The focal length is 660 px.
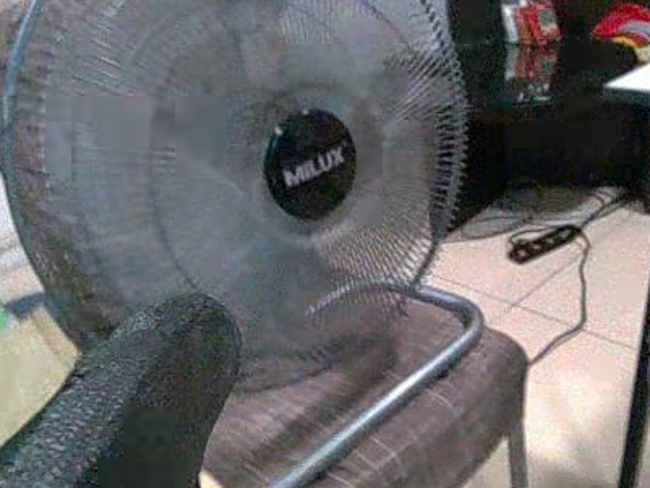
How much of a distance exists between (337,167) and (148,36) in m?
0.167

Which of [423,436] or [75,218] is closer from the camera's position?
[75,218]

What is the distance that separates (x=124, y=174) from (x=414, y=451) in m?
0.368

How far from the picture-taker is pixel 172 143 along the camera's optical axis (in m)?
0.477

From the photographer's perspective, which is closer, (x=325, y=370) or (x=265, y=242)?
(x=265, y=242)

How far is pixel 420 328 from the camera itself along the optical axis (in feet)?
2.426

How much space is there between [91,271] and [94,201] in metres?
0.048

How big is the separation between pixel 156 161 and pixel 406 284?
0.929 ft

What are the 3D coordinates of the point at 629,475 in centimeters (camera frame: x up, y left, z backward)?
(-31.5, -41.3, -85.1)

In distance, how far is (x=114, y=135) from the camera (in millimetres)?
467

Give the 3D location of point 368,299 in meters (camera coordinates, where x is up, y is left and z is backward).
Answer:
(-0.054, -0.042, -0.637)

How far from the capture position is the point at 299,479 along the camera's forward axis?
580mm

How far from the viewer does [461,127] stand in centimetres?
61.3

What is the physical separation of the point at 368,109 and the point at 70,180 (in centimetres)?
23.1

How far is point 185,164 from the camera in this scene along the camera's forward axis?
482 mm

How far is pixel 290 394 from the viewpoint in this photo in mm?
689

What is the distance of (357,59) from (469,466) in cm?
43.2

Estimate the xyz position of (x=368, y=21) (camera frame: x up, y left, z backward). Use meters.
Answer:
(0.175, -0.035, -0.532)

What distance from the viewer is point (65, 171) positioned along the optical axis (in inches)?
18.07

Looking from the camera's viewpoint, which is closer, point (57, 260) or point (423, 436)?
point (57, 260)

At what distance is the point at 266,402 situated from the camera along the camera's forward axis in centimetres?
68.6
